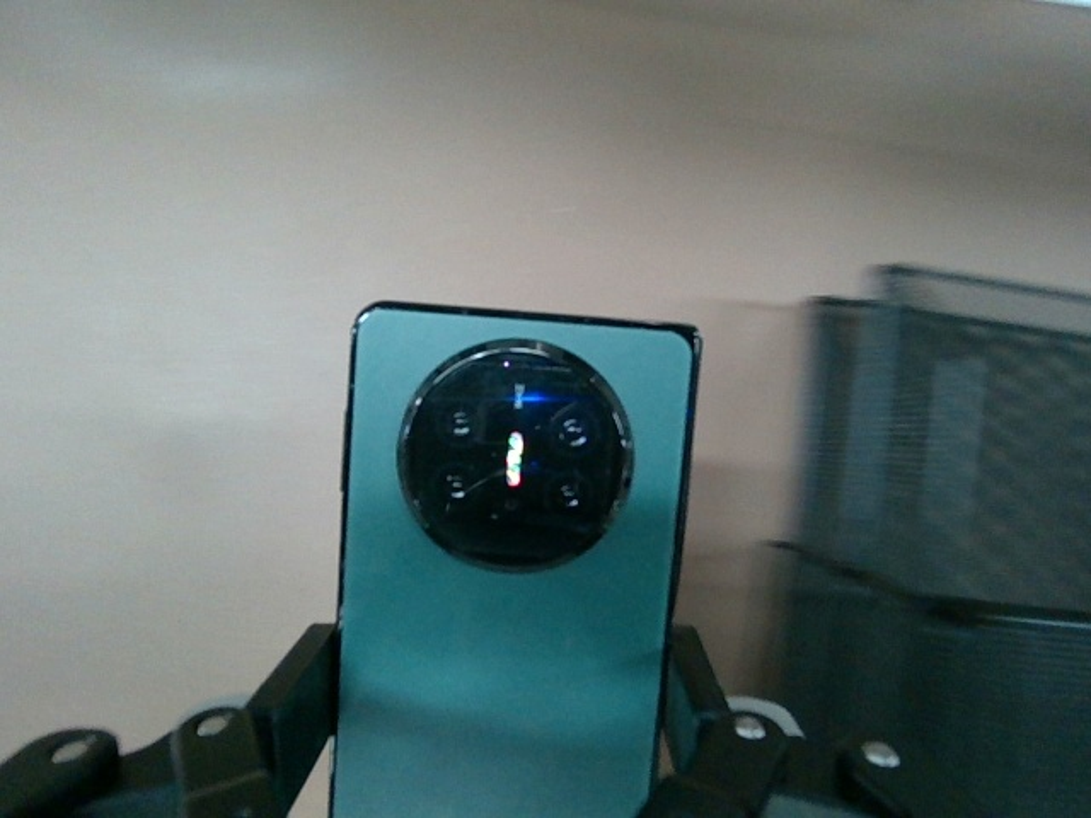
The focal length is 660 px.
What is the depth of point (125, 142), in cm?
33.0
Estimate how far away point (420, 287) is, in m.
0.337
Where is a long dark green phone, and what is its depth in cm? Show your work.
Pixel: (513, 563)
Edge pixels: (343, 558), (676, 583)
Size in pixels = √((676 - 343)² + (583 - 558)²) = 334 px
Actual size ≈ 7.0 cm
Distance from the camera = focal length × actual size / size in pixels = 660 × 7.0 / 334 = 13.8 cm
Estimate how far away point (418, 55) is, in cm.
34.3
